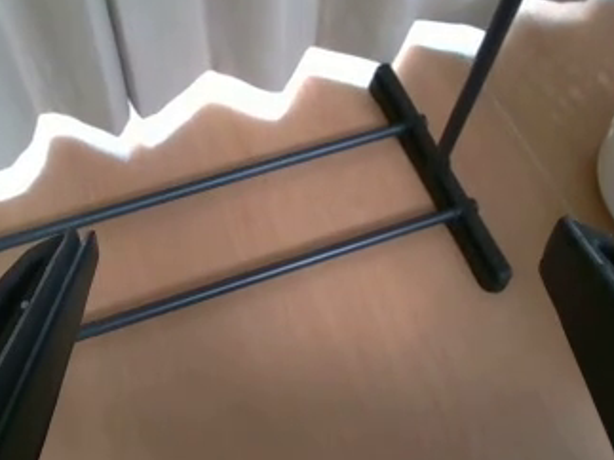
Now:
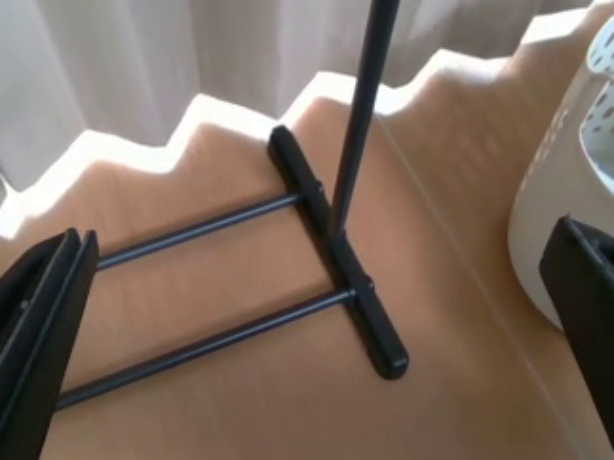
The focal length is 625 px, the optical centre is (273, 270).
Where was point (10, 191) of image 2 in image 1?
[134, 116]
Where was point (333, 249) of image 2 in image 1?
[438, 174]
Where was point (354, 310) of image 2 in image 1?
[458, 228]
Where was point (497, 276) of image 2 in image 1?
[586, 207]
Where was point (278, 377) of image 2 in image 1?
[388, 285]
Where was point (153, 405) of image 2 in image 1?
[274, 305]
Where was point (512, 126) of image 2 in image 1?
[595, 76]
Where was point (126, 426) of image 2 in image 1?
[250, 322]
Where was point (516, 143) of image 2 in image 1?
[599, 91]
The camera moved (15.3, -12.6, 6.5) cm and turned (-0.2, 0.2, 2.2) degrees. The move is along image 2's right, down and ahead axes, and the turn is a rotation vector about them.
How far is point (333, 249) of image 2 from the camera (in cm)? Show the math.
Match in image 1: (438, 174)
Lens distortion: small
Corrected for the turn = (438, 174) rotated by (0.2, -0.2, -2.2) degrees = (432, 166)
Shift in x = 432 - 333 = 99 px
Pixels from centre = 432 - 273 = 159 px
Depth = (focal length * move right - pixels from centre * move ahead) / shift = (625 * 15.3 - 159 * 6.5) / 99 = (9562.5 - 1033.5) / 99 = 8529 / 99 = 86.2 cm
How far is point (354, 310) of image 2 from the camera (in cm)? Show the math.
Match in image 1: (458, 228)
Lens distortion: small
Corrected for the turn = (458, 228) rotated by (0.2, -0.2, -2.2) degrees = (454, 219)
Shift in x = 454 - 354 = 100 px
Pixels from centre = 454 - 273 = 181 px
Depth = (focal length * move right - pixels from centre * move ahead) / shift = (625 * 15.3 - 181 * 6.5) / 100 = (9562.5 - 1176.5) / 100 = 8386 / 100 = 83.9 cm
